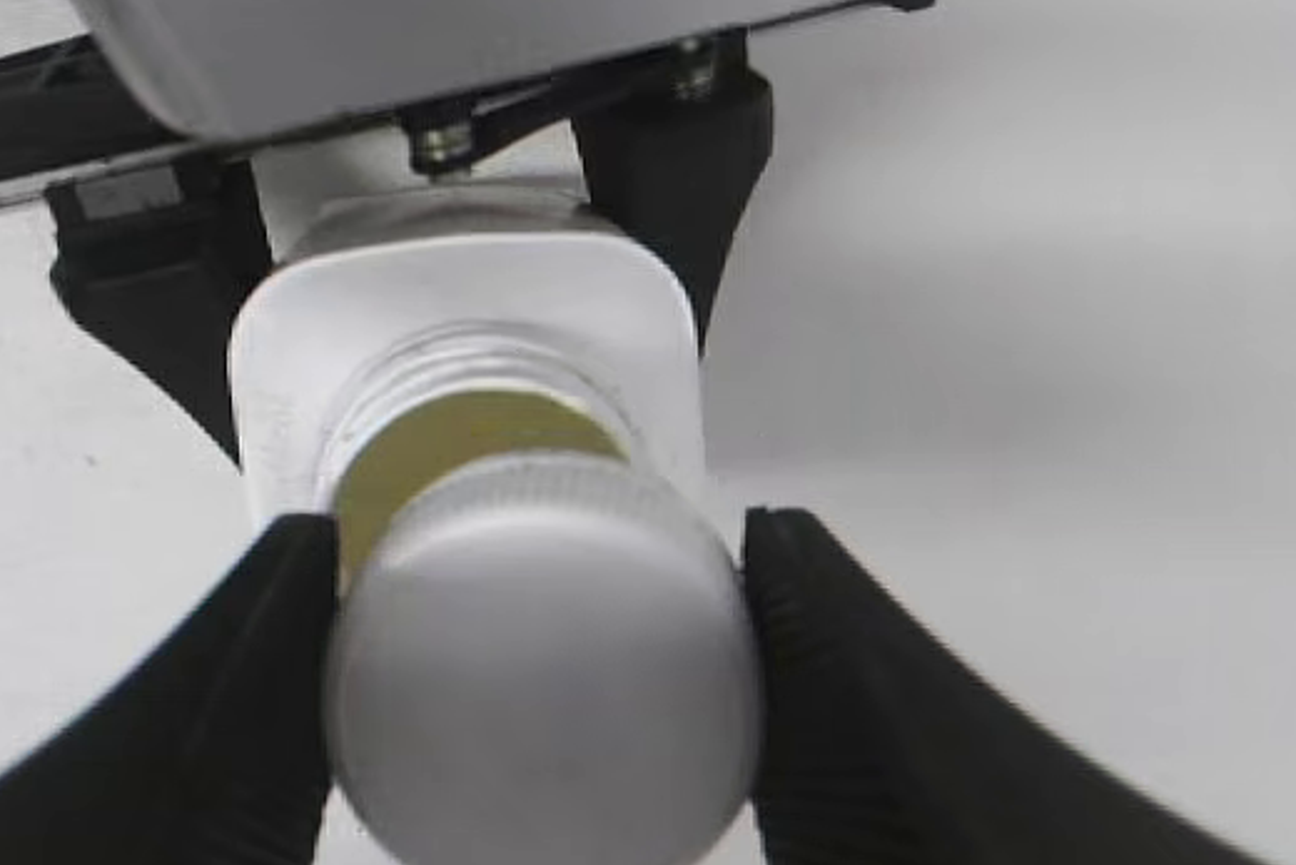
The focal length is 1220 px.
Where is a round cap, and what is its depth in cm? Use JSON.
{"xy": [542, 706], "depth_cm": 10.4}
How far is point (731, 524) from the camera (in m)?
0.26
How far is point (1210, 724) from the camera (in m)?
0.27
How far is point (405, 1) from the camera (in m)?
0.09
